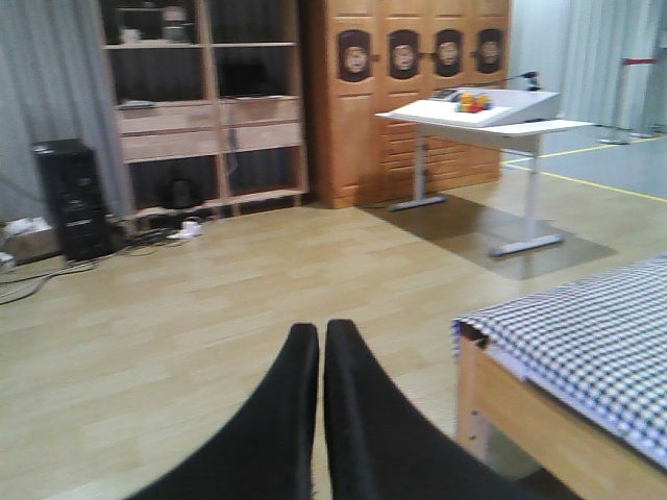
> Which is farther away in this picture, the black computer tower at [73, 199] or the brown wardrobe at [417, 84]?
That's the brown wardrobe.
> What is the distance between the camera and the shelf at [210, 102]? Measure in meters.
Roughly 3.312 m from the viewpoint.
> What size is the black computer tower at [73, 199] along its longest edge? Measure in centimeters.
Estimated 72.6 cm.
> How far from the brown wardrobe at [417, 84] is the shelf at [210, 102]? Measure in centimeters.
Looks like 150.3 cm.
